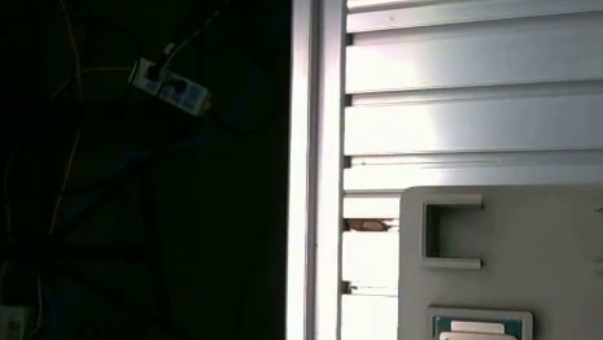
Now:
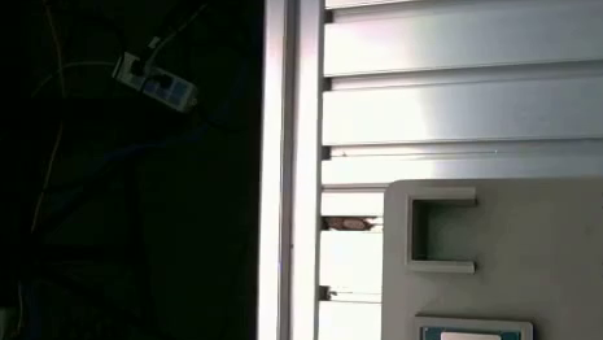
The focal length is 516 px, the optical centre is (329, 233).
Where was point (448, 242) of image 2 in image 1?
[457, 241]
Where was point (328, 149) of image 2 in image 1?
[349, 159]
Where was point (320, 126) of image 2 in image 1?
[343, 138]
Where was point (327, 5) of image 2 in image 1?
[348, 29]
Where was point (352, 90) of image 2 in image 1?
[371, 105]
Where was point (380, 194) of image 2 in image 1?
[397, 198]
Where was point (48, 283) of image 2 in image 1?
[66, 282]
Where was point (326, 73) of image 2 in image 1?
[347, 90]
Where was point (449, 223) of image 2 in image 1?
[458, 225]
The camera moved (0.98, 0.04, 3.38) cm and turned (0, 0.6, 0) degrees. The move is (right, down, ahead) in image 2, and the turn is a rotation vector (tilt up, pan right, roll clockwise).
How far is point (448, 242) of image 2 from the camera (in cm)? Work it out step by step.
In image 1: (457, 241)
Lens distortion: small
Corrected for the turn = (457, 241) rotated by (0, -0.6, 0) degrees = (451, 241)
Shift in x = 451 - 448 = 3 px, too small to triangulate
Depth by eye ≈ 26.3 cm
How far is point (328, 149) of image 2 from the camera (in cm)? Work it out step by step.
In image 1: (349, 159)
Lens distortion: small
Corrected for the turn = (349, 159) rotated by (0, -0.6, 0) degrees = (344, 159)
Shift in x = 344 - 328 = 16 px
Pixels from centre = 344 - 329 = 15 px
Depth = (focal length × move right - pixels from centre × move ahead) / shift = (516 × 0.98 - 15 × 3.38) / 16 = (505.68 - 50.7) / 16 = 454.98 / 16 = 28.4 cm
